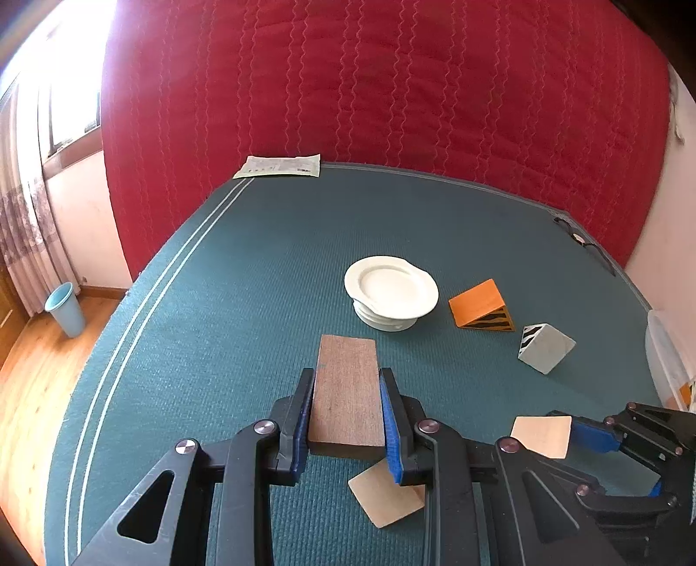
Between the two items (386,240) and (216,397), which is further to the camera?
(386,240)

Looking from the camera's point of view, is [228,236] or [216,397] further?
[228,236]

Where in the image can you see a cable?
[583,241]

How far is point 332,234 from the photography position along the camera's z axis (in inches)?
10.56

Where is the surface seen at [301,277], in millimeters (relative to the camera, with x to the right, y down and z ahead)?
(-39, -23, 217)

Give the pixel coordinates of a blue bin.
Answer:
(65, 309)

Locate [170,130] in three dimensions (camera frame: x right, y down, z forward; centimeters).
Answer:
(-38.9, -37.8, 39.1)

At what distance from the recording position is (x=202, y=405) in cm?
13.0

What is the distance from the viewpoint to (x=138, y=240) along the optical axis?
55.4 cm

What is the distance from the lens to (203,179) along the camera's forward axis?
47.5 cm

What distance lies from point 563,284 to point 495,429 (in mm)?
241

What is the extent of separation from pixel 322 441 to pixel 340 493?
1.89 inches

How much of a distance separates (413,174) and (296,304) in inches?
15.63

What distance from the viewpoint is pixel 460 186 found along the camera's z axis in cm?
45.0

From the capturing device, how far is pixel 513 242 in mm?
311

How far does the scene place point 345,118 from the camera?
1.376 feet

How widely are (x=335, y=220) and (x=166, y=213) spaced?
1.644 ft

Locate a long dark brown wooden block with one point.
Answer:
(346,392)

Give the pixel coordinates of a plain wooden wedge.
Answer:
[385, 492]

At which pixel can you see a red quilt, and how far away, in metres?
[392,87], 0.376 metres

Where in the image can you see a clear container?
[666, 362]

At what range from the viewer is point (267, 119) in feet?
1.346

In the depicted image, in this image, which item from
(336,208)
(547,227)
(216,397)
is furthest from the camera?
(547,227)
